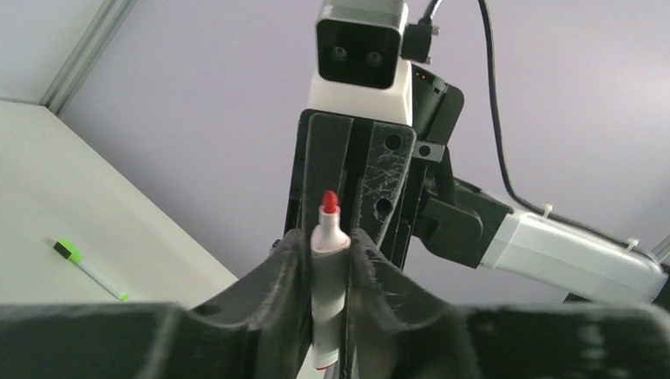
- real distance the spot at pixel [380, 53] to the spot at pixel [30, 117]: 69.0 centimeters
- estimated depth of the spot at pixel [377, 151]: 18.0 centimeters
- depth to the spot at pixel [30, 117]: 61.6 centimeters
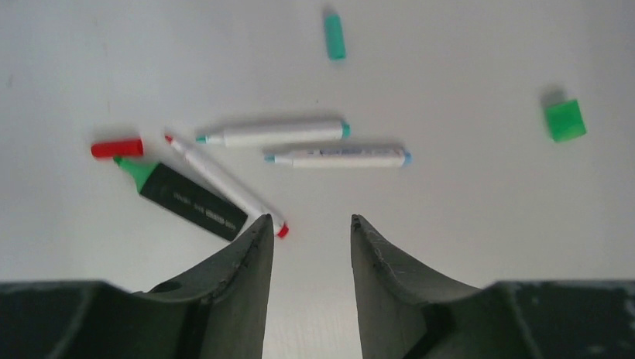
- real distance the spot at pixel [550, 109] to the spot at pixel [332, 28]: 19.4 centimeters
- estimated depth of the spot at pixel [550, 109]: 27.8 centimeters
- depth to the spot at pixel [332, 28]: 24.3 centimeters
